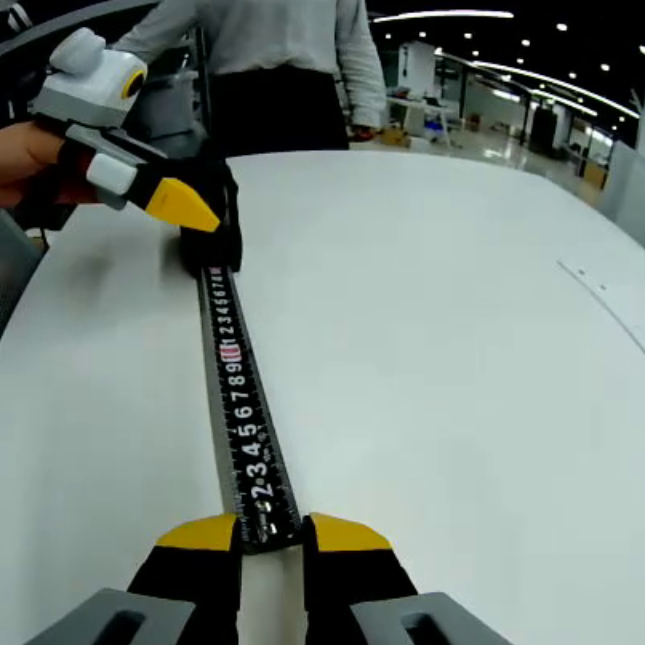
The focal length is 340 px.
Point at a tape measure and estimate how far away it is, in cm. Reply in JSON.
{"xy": [250, 460], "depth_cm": 13.2}
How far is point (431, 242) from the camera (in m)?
0.268
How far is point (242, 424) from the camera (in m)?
0.146
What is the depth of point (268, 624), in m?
0.094
